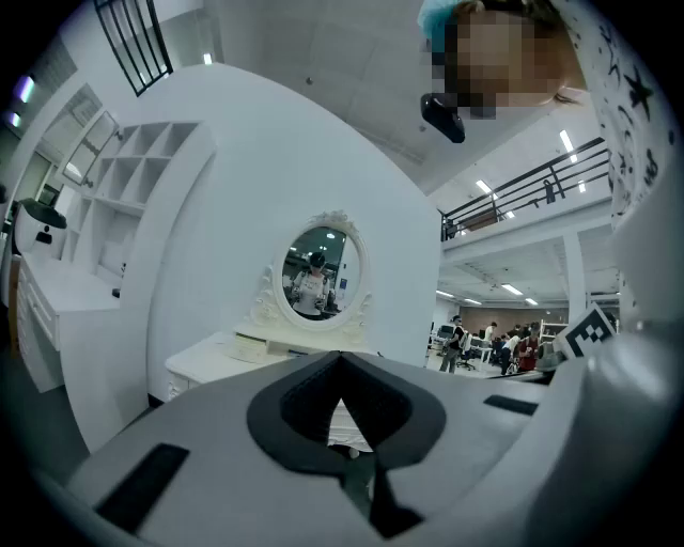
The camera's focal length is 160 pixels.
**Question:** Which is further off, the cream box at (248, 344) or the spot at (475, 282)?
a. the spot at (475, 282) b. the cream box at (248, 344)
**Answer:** a

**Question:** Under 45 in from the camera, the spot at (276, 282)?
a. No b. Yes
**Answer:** b

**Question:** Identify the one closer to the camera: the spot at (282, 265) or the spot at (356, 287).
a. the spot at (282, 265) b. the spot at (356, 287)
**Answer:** a

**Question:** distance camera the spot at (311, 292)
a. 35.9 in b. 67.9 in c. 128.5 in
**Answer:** a

